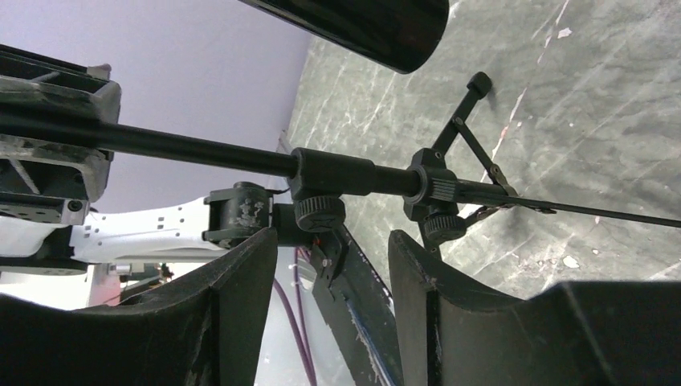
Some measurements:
> How far does the hand need to go straight ahead to be even with the pole at x=201, y=150 in cm?
1.8 cm
> How far does the pole at x=201, y=150 sit to either side of the jaws in cm?
left 5.2 cm
